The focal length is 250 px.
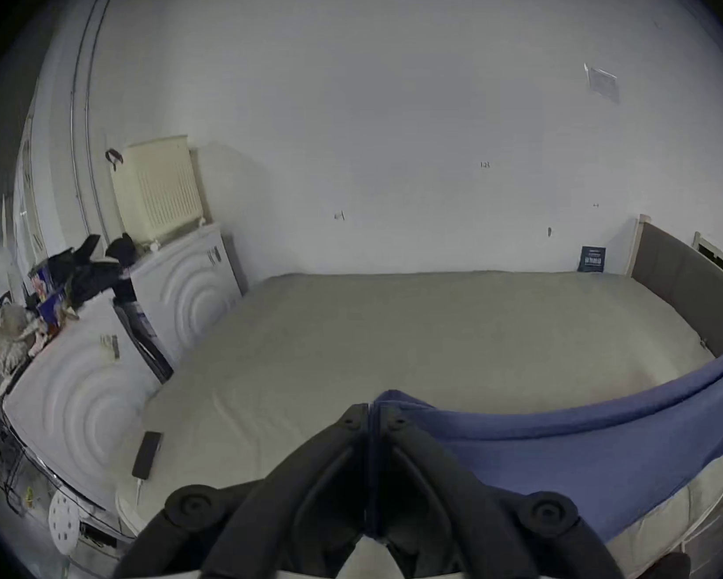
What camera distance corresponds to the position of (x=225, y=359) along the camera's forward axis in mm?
710

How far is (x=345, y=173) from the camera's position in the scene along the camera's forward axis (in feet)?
3.293

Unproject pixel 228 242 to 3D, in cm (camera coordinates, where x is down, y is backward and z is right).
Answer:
(-27.2, -128.2, -75.7)

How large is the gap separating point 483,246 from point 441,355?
0.646m

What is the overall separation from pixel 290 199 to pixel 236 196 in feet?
1.050

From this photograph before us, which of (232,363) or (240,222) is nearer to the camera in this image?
(232,363)

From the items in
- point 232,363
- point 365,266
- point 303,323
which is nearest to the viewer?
point 232,363

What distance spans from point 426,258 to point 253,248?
35.32 inches

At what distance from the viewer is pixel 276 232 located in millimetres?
1200

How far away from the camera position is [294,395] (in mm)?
563

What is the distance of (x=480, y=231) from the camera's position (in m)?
1.000

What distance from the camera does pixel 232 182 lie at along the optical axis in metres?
1.108

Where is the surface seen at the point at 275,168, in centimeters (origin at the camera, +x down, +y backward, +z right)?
(-56.6, -104.2, -40.3)

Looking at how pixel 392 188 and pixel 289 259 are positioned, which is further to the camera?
pixel 289 259

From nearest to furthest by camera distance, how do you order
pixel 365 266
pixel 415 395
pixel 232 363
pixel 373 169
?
pixel 415 395
pixel 232 363
pixel 373 169
pixel 365 266

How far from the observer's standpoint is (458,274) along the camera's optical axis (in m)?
1.024

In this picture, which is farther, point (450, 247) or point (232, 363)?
point (450, 247)

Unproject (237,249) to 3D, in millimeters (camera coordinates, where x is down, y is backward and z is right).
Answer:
(-232, -1290, -698)

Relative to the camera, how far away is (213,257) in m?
1.055

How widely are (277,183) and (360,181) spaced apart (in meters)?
0.397

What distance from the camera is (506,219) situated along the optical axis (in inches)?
37.28

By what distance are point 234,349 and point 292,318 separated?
0.773 ft

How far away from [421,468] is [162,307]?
1.038 m
